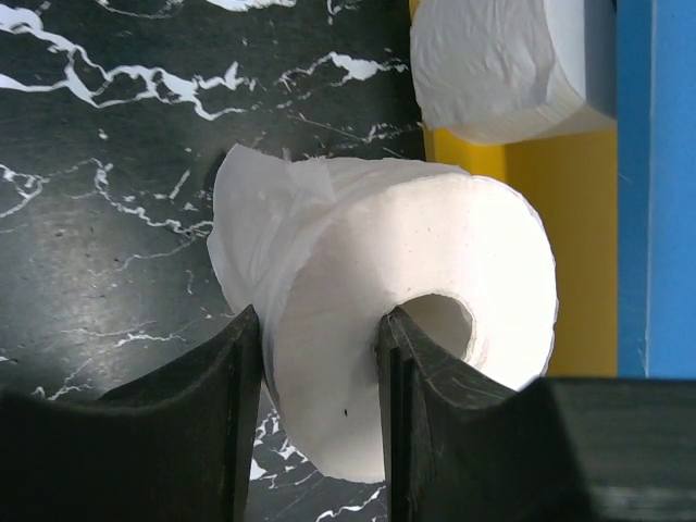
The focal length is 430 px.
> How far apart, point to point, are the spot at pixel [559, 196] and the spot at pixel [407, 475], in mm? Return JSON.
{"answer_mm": 251}
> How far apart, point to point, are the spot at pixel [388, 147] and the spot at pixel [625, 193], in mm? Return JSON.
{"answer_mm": 141}
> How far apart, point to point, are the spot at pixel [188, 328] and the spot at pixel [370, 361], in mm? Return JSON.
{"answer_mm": 142}
